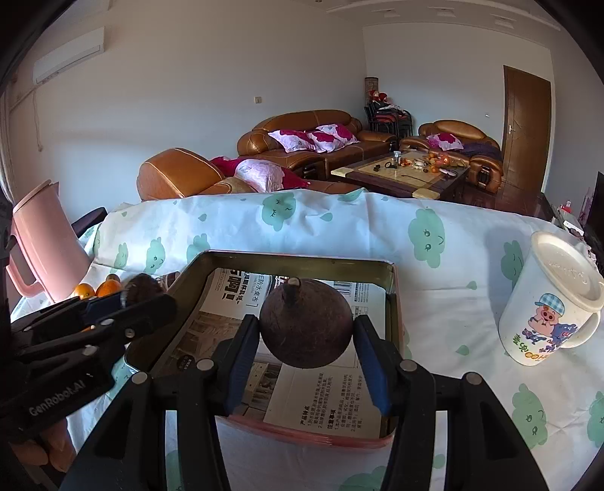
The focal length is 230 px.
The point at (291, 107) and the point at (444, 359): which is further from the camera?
point at (291, 107)
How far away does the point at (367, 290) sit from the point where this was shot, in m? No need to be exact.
0.22
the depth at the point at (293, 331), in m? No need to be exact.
0.10
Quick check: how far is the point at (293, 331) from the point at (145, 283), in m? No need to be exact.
0.10
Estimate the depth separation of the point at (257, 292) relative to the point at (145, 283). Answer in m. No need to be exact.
0.11
